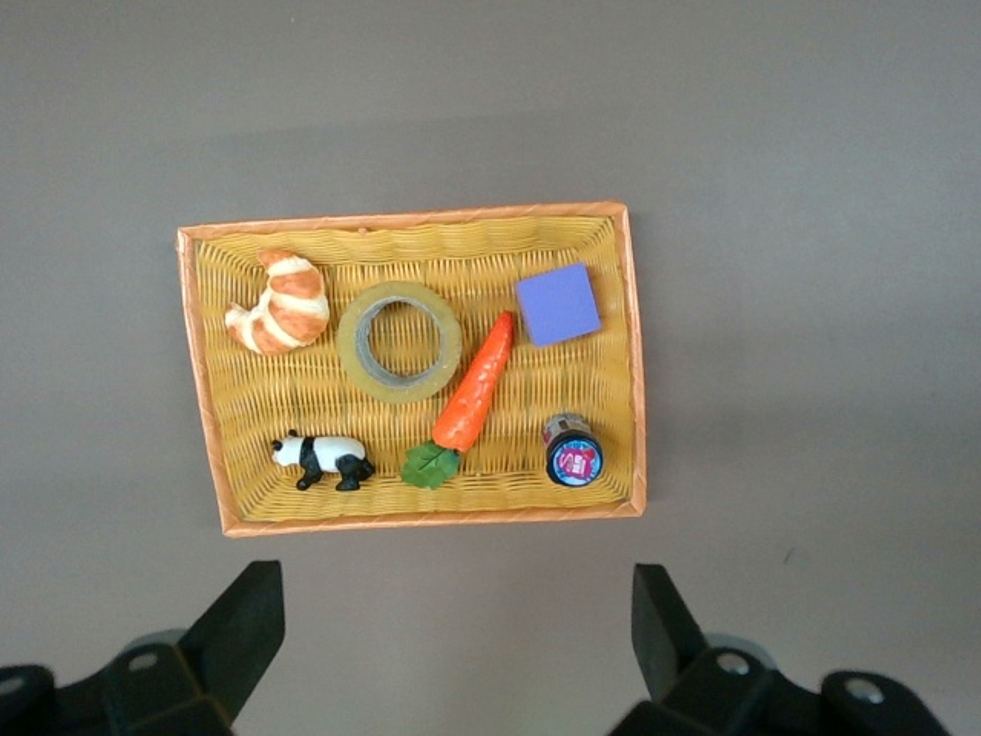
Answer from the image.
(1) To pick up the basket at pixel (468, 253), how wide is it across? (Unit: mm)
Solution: 278 millimetres
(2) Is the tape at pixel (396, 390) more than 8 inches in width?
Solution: No
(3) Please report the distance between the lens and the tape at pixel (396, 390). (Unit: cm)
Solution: 54.2 centimetres
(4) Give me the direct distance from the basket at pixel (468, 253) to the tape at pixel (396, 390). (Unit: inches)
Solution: 5.8 inches
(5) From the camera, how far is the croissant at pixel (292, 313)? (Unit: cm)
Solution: 53.3 centimetres
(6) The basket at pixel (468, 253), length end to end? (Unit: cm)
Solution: 39.8 centimetres
